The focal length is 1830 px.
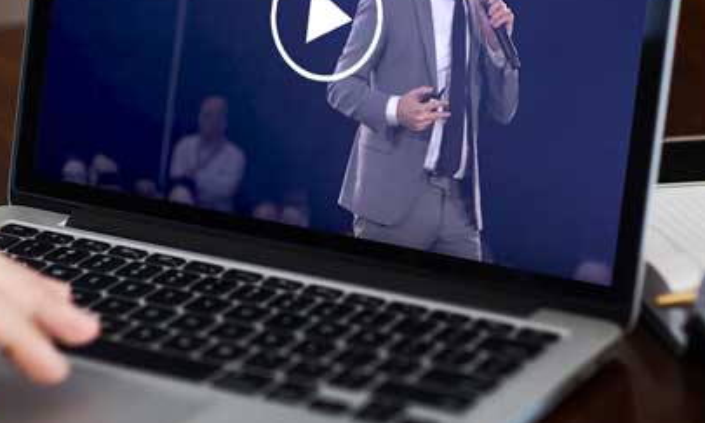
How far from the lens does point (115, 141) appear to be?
89 centimetres

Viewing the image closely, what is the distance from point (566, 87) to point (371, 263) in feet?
0.39

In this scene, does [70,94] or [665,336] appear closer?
[665,336]

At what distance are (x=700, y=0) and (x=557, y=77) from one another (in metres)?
0.53

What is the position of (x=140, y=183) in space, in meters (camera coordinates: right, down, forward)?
(-0.10, -0.01, 0.88)

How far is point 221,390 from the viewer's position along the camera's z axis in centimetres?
71

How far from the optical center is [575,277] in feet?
2.55

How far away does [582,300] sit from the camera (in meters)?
0.77

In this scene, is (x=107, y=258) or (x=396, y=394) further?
(x=107, y=258)

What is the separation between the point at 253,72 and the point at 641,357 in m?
0.23

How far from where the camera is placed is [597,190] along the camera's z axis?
78 cm

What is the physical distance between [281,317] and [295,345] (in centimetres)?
3

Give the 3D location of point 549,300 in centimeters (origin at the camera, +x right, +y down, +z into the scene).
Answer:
(8, 4, 78)

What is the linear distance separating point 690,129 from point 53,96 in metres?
0.36

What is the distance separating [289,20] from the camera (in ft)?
2.79

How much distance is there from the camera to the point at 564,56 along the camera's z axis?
786mm

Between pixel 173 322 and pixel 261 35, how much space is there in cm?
16

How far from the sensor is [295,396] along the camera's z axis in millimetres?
697

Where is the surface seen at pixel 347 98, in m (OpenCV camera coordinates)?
(0.00, -0.05, 0.83)

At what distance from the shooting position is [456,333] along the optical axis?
74cm

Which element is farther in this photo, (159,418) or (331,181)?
(331,181)
